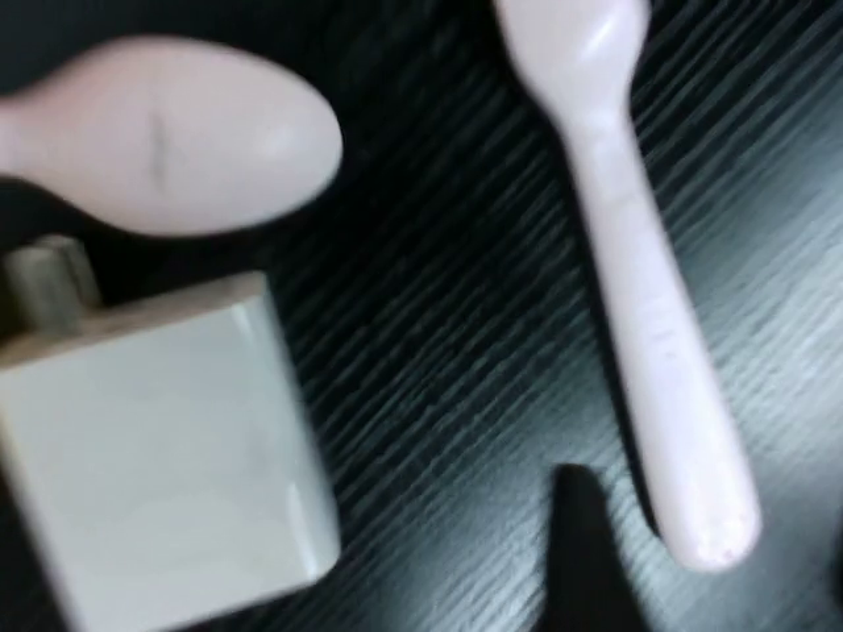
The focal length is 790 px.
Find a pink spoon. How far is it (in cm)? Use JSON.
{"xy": [186, 132], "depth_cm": 13.6}
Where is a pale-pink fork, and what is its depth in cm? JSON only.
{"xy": [646, 291], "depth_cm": 16.4}
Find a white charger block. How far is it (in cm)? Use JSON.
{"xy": [160, 449], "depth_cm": 13.0}
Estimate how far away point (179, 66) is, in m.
0.136
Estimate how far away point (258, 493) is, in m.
0.134
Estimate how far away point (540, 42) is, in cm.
14.5
